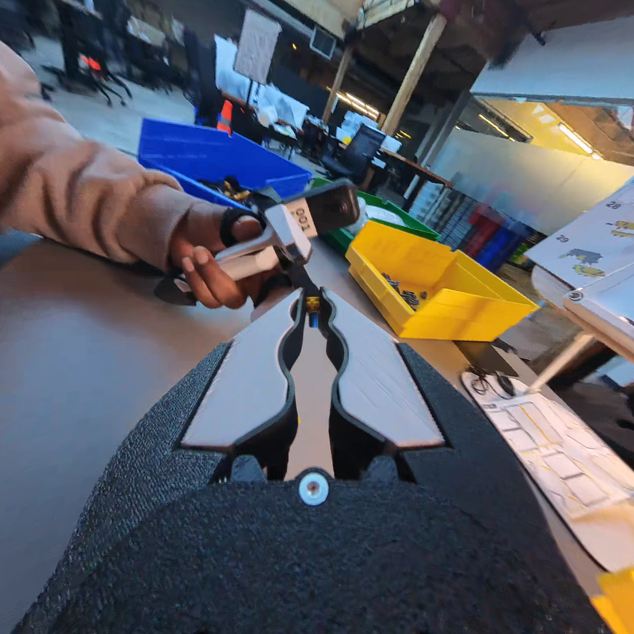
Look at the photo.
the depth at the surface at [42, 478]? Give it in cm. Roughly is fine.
14
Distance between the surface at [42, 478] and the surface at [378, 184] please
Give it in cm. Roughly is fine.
446
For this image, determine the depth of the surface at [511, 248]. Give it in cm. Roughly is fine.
444
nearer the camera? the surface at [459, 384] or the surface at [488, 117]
surface at [459, 384]
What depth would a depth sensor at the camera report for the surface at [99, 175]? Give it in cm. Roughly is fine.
24
